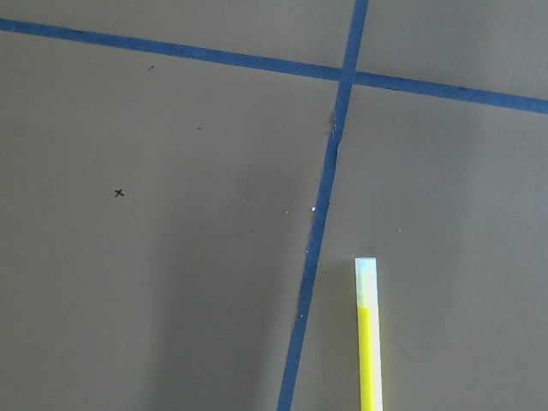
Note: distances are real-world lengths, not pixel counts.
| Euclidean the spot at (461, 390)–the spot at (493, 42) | 269 mm. |
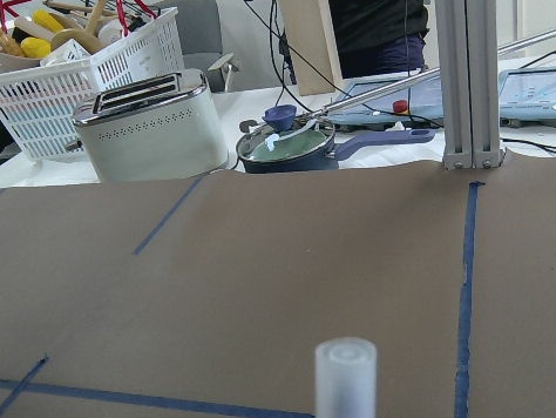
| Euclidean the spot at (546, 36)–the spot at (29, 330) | 1052 mm. |
